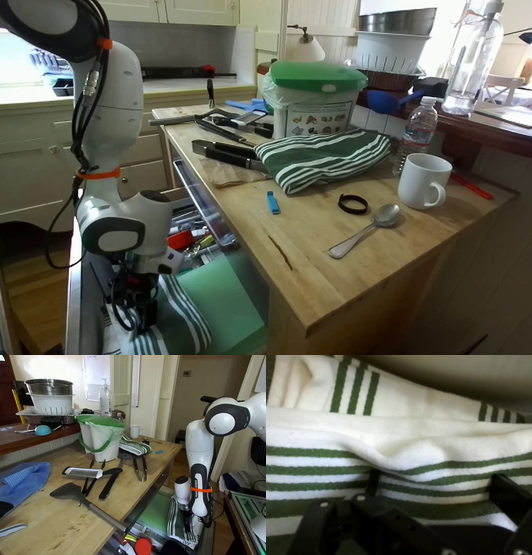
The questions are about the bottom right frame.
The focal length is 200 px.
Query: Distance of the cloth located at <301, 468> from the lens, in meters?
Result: 0.130
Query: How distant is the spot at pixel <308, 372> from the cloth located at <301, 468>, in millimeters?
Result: 63
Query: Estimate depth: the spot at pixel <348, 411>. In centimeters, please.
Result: 15.0
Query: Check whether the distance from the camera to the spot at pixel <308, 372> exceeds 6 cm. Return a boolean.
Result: true
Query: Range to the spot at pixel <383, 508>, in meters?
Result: 0.099
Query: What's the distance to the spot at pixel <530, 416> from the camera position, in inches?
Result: 6.9
